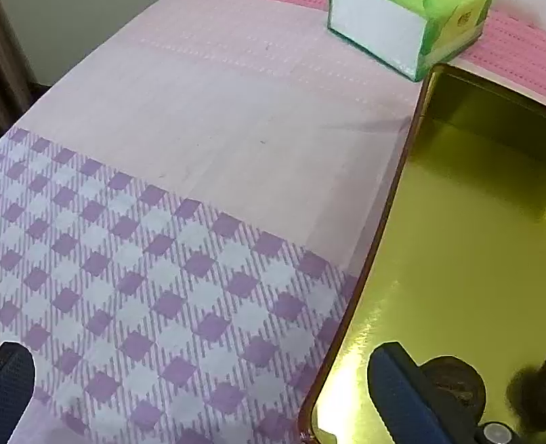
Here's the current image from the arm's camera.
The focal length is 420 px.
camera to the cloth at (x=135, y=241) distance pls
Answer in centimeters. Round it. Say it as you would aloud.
Twenty-two centimetres

